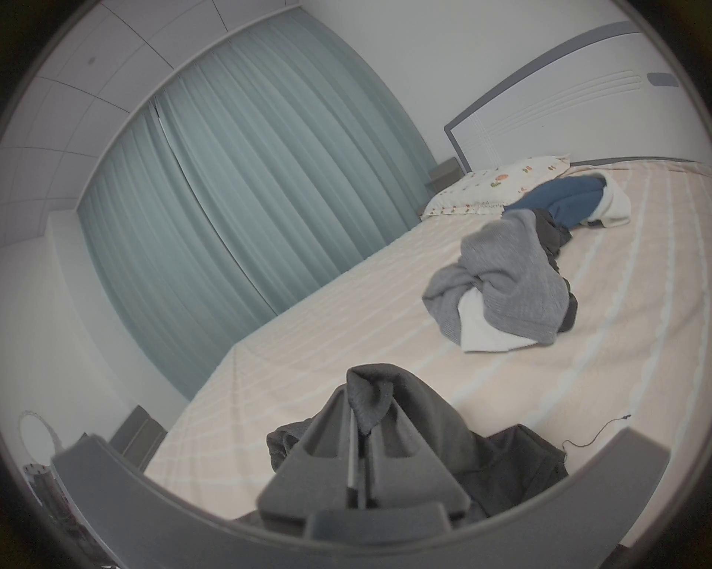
lens-to-pixel column 237, row 168 distance (meters)	1.108
pixel column 425, row 116 distance from viewpoint (meters)	1.019
camera-nearest of pixel column 367, row 191 and pixel column 497, row 305	pixel column 497, row 305
farther target (pixel column 317, row 307, pixel column 289, row 252)	pixel column 289, row 252
